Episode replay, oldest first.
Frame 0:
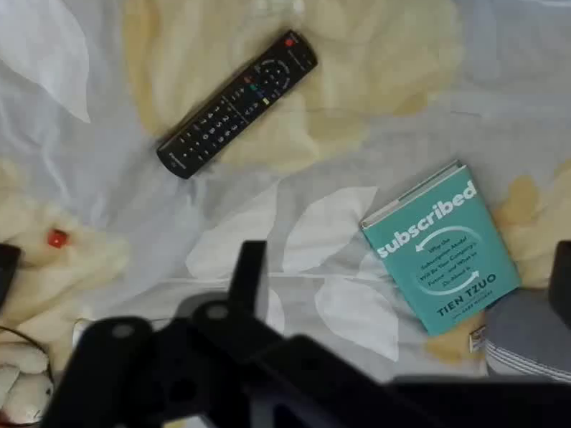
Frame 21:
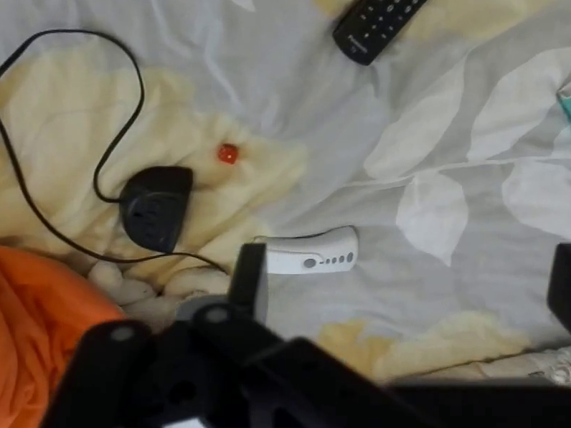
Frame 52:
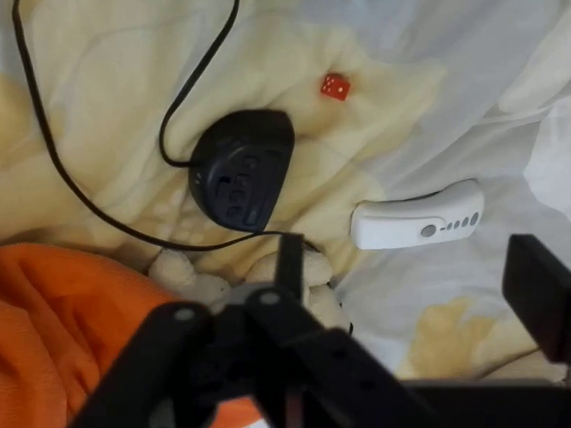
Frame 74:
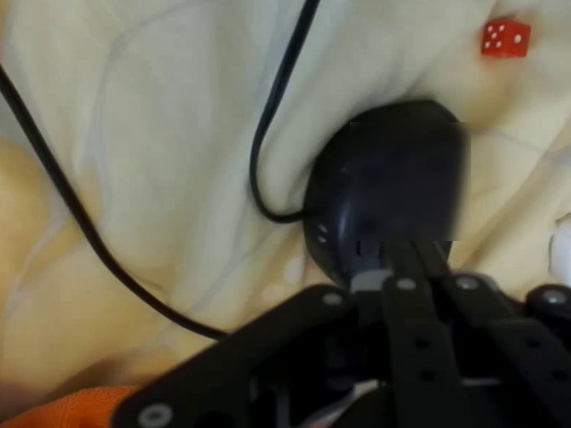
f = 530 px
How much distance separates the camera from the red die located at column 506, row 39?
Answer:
The red die located at column 506, row 39 sits about 9.3 inches away.
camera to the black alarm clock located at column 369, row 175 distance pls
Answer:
The camera is 8.6 inches from the black alarm clock located at column 369, row 175.
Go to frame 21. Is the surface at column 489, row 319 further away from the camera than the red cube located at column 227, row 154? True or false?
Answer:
true
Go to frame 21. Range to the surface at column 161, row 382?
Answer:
The surface at column 161, row 382 sits about 4.4 inches away.
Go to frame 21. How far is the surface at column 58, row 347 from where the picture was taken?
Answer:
The camera is 23.9 inches from the surface at column 58, row 347.
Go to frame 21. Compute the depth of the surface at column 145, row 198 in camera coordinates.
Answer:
Approximately 21.3 inches.
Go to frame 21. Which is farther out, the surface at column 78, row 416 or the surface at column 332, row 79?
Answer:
The surface at column 332, row 79, I'd say.
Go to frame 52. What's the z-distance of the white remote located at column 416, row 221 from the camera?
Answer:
19.0 inches or so.
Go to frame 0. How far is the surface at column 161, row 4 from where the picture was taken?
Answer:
Around 21.6 inches.
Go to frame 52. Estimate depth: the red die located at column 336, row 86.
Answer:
It's 15.6 inches away.
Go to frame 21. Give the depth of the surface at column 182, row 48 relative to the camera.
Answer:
19.3 inches.
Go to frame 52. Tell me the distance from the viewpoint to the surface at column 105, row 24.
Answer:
Roughly 13.1 inches from the viewpoint.
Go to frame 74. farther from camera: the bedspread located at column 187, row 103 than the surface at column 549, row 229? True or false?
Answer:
false
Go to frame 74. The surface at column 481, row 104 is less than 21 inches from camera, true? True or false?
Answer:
true
